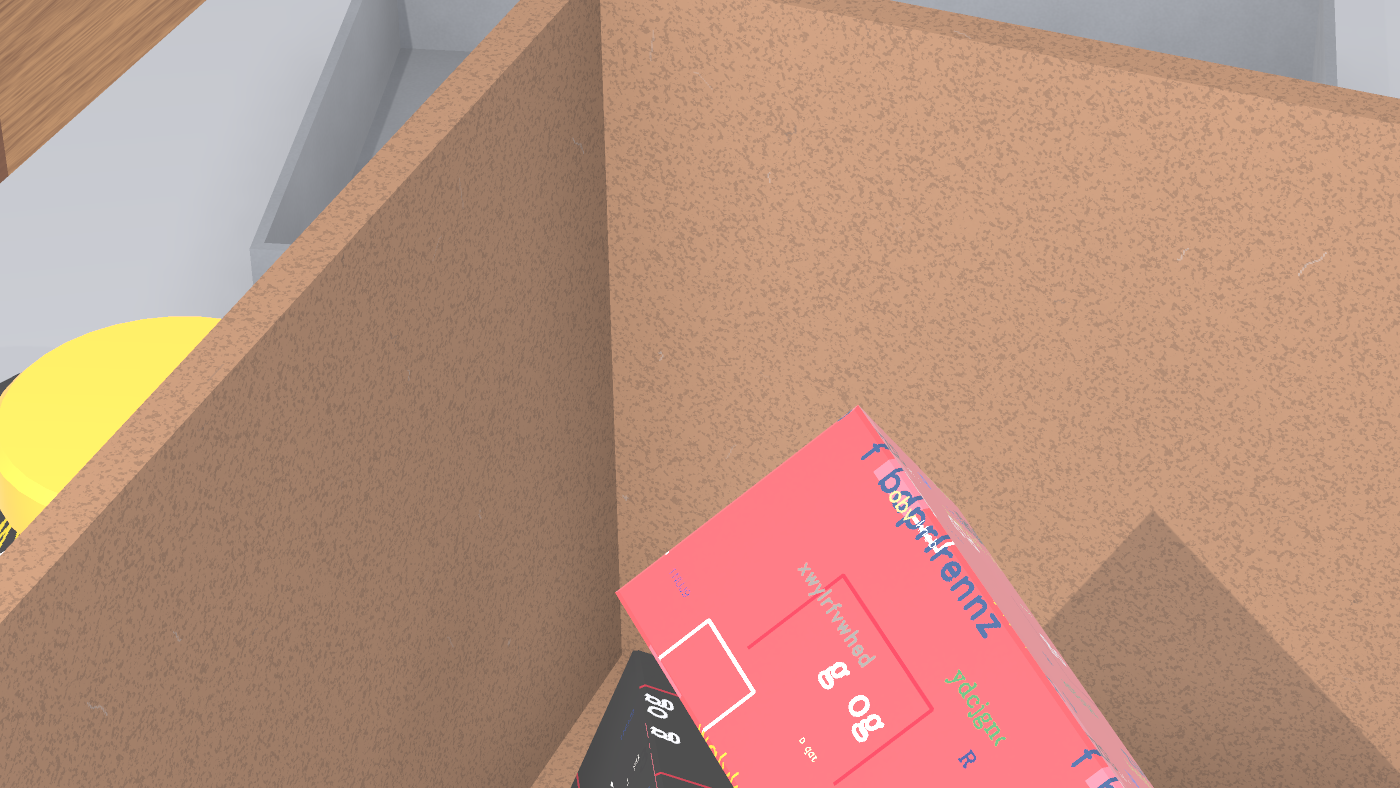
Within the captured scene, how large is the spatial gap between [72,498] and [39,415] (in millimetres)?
106

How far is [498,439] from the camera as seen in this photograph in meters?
0.690

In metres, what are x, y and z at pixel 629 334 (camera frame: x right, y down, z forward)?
(-0.014, -0.012, 0.732)

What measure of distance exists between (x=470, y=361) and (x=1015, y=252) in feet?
0.342

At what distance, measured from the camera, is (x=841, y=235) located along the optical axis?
69.7 cm

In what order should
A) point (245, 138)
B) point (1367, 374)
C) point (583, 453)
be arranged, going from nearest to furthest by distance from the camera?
point (1367, 374), point (583, 453), point (245, 138)

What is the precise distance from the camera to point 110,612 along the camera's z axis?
0.559 meters

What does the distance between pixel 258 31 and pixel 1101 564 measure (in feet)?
1.247

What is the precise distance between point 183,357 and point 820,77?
129 millimetres

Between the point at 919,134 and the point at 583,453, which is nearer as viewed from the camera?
the point at 919,134

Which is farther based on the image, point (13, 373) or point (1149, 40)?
point (1149, 40)

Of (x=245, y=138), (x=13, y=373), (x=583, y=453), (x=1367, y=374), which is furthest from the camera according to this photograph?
(x=245, y=138)

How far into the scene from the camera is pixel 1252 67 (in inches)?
38.03

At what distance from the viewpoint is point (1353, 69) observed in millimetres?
985

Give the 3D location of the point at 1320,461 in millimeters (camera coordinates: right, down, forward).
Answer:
(116, 13, 682)

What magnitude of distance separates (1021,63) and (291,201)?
10.45 inches

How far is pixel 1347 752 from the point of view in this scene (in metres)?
0.717

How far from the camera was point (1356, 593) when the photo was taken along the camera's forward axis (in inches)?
27.36

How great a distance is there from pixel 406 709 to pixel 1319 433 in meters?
0.177

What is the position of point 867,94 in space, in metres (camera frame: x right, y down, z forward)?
(0.031, -0.056, 0.677)

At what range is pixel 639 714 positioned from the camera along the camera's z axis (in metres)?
0.662

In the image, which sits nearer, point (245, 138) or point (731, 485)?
point (731, 485)

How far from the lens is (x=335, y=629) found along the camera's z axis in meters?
0.639
